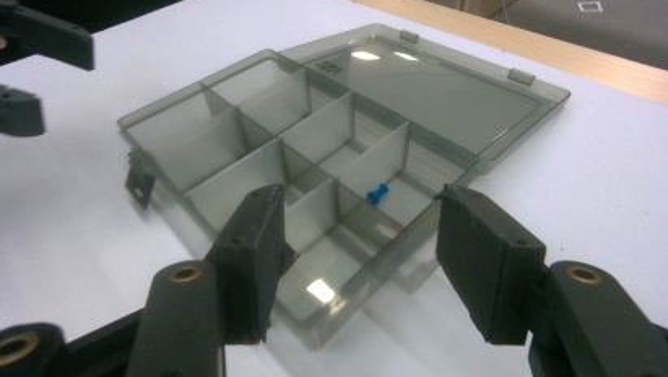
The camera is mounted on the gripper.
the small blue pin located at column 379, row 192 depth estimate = 22.4 cm
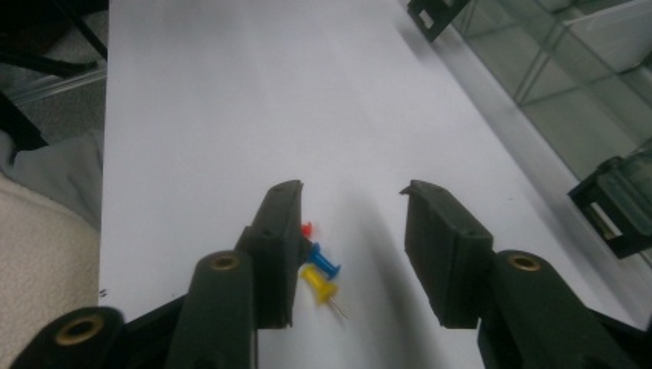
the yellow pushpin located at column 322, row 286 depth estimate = 12.2 cm
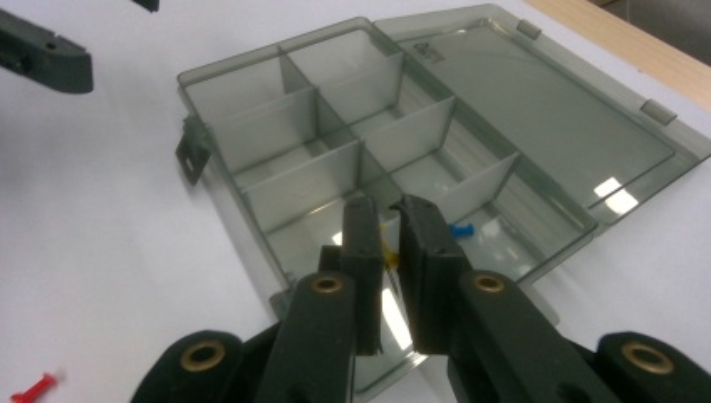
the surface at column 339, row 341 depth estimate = 5.5 cm
